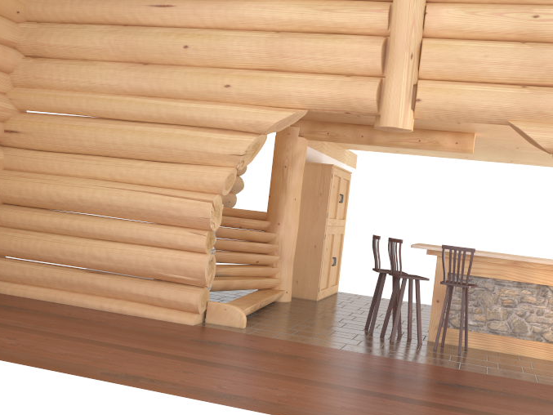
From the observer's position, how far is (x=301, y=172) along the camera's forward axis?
12174 mm

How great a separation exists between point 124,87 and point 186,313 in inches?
117

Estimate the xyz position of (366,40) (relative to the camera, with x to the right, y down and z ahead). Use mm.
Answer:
(1039, -1933, 8406)

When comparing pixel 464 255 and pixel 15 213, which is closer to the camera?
pixel 464 255

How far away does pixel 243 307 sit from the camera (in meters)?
9.46

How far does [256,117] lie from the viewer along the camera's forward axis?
873 centimetres

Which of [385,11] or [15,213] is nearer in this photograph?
[385,11]

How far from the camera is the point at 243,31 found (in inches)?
350

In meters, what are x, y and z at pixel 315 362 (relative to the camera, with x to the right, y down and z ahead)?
(0.41, 1.60, 7.51)

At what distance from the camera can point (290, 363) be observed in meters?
7.33

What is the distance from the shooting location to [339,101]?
847 cm

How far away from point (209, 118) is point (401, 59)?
2.42 m

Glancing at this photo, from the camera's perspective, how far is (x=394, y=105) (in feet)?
26.8

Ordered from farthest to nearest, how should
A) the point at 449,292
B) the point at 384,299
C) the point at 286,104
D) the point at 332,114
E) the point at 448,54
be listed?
the point at 384,299 → the point at 332,114 → the point at 449,292 → the point at 286,104 → the point at 448,54

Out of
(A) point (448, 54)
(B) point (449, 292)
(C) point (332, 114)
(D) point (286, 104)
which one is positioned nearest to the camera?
(A) point (448, 54)

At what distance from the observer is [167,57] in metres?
9.14

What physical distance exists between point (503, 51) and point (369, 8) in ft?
5.26

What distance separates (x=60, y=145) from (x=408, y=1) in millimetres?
4801

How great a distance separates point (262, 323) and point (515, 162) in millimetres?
7955

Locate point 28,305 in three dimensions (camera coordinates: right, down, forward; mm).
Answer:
(-3052, 1210, 8856)

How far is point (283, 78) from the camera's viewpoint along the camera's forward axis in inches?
341

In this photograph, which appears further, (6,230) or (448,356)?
(6,230)

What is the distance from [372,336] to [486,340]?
1.48 metres
